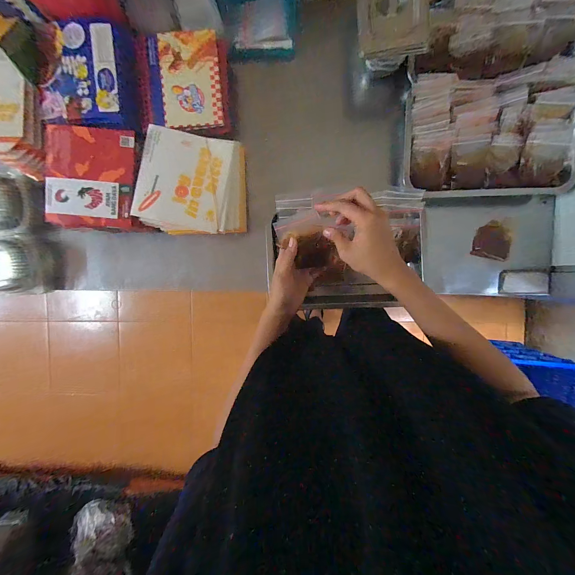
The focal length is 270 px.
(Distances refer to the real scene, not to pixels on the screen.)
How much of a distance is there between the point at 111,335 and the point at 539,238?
2038 mm

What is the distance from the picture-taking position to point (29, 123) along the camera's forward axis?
19.12 inches

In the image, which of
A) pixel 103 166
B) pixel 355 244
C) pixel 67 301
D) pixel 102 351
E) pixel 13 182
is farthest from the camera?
pixel 102 351

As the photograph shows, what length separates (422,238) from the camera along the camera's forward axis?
52.5cm

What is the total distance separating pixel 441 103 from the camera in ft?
1.642

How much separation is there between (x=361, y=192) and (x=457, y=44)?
16.83 inches

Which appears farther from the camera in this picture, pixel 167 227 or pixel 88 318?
pixel 88 318

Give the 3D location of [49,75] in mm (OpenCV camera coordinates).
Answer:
(-432, -385, 486)

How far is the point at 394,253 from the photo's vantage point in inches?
14.19

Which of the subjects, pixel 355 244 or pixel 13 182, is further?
pixel 13 182

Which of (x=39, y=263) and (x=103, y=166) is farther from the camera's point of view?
(x=39, y=263)

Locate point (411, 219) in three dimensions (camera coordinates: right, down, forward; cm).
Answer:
(24.3, -13.3, 52.6)

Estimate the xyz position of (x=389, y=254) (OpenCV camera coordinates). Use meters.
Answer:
(0.136, -0.043, 0.357)

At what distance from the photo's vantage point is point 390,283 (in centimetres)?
36.2

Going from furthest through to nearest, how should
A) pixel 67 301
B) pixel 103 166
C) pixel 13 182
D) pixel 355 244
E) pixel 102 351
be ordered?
pixel 102 351
pixel 67 301
pixel 13 182
pixel 103 166
pixel 355 244

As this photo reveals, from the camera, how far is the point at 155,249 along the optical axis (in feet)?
1.986

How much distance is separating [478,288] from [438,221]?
0.163m

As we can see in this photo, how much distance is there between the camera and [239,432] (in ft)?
1.347

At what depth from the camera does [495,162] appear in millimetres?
523

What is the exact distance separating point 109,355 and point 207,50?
5.840 ft

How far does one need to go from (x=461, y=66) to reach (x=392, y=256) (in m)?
0.486

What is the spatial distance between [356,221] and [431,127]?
1.093 feet

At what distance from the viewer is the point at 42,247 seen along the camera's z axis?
0.587m
